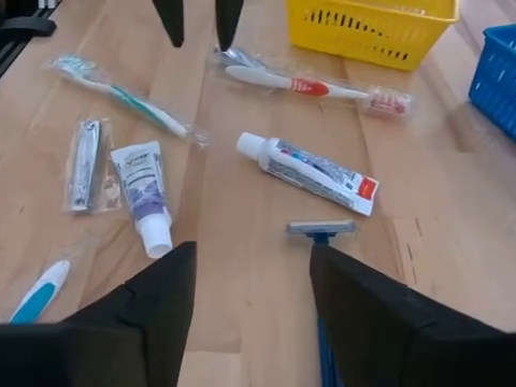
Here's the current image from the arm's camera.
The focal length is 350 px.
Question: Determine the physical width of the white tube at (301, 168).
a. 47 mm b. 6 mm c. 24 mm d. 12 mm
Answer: c

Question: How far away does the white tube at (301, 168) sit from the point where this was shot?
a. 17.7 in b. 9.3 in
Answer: b

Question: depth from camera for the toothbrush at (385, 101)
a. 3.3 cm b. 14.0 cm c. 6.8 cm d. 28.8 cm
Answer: d

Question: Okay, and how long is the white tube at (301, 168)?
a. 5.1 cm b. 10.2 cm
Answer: b

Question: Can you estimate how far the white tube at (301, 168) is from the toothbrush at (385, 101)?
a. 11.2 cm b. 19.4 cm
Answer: a

